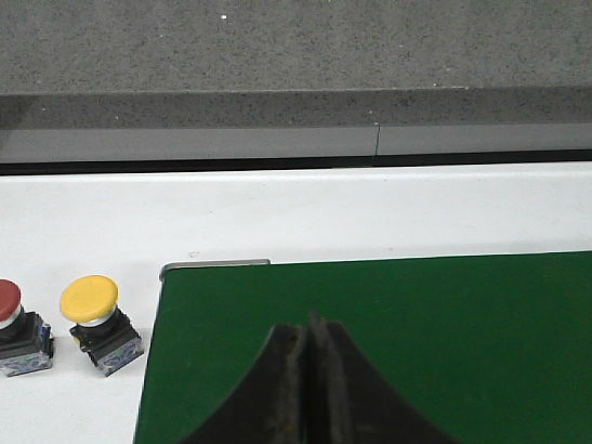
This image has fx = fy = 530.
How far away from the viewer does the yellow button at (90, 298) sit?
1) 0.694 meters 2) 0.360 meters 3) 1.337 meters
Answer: 2) 0.360 meters
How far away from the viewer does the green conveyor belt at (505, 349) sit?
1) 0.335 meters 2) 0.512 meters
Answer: 1) 0.335 meters
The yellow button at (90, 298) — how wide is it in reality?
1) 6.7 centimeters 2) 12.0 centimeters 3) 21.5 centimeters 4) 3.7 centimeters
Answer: 4) 3.7 centimeters
